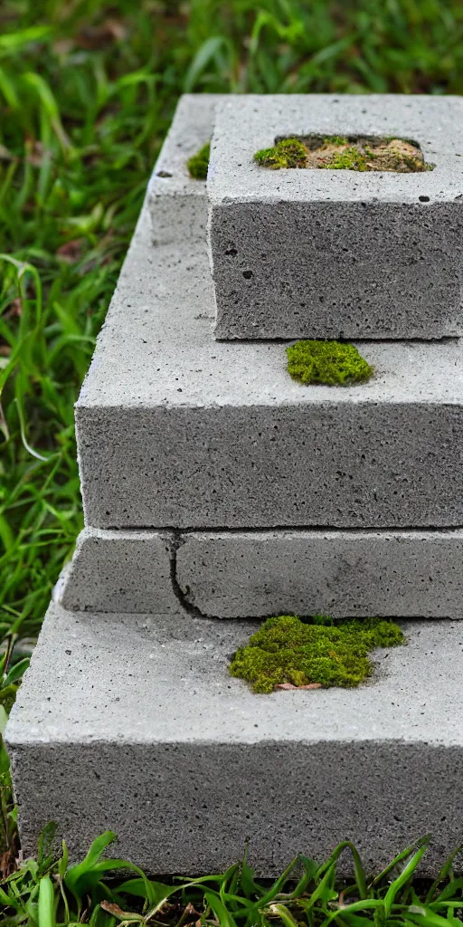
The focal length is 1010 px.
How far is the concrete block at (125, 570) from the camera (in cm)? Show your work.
Edge pixels: (53, 596), (180, 602)
Actual span ≈ 29.4 cm
Span in pixels = √((180 − 53)² + (602 − 596)²) = 127 px
Depth = focal length × actual span / span in pixels = 1010 × 29.4 / 127 = 233.8 cm
